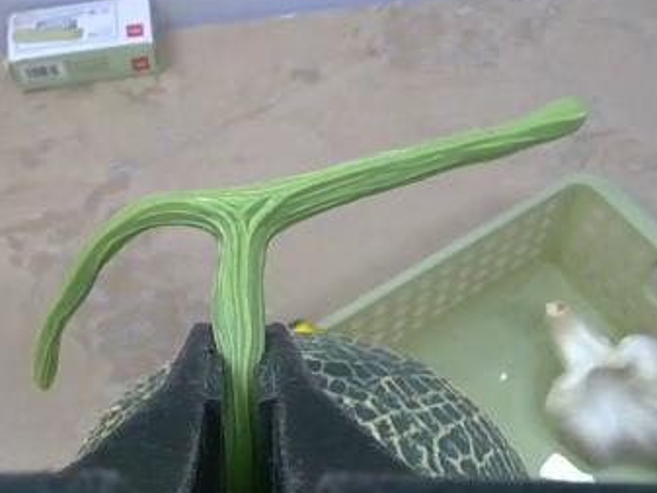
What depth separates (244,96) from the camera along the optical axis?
1.915 feet

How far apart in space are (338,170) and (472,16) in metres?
0.532

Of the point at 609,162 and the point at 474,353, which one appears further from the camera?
the point at 609,162

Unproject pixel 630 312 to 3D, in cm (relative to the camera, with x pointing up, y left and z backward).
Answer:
(-3.8, -17.3, -45.9)

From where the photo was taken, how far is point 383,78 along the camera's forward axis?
1.950 ft

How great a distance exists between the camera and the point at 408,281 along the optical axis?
1.340ft

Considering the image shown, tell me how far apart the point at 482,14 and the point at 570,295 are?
258mm

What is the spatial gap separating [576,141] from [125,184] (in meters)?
0.322

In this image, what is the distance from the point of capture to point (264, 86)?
1.932ft

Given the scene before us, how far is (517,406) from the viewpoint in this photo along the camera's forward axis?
455 mm

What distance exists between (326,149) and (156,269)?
152 millimetres

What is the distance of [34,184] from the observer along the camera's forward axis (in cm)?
53.9

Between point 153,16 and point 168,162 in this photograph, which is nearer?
point 168,162

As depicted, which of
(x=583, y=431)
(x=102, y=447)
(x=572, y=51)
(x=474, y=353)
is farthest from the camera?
(x=572, y=51)

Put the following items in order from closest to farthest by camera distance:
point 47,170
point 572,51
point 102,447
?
1. point 102,447
2. point 47,170
3. point 572,51

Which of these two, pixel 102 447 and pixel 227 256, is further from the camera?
pixel 227 256

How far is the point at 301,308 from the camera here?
490 mm

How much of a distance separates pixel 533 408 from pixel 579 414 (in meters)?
0.031

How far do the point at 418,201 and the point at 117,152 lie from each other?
22.0 cm

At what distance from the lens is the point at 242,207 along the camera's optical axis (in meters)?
0.130

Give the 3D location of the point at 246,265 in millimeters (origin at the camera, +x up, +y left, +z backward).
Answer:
(-3, 14, -127)

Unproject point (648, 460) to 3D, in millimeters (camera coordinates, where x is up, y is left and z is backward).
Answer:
(-117, -172, -431)

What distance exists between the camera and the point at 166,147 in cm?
55.8
